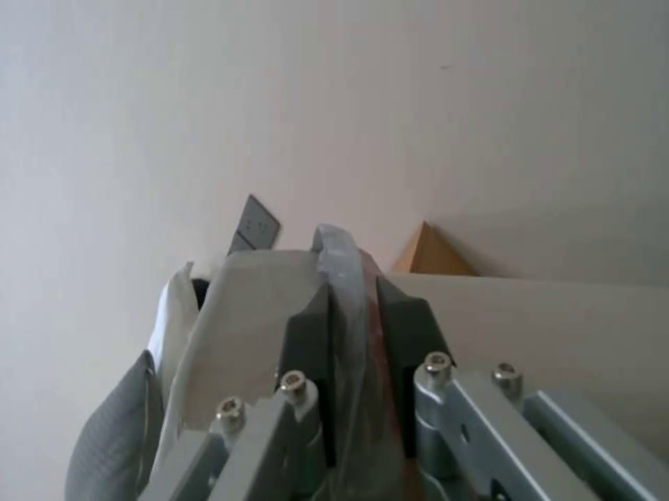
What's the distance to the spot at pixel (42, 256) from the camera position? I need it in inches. 46.5
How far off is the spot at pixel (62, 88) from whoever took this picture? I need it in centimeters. 88.0
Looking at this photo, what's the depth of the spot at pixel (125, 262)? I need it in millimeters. 1032
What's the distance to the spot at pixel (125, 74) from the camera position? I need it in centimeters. 79.5
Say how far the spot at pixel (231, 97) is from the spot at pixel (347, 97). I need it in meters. 0.262
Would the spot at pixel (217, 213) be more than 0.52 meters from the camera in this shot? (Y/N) Y.
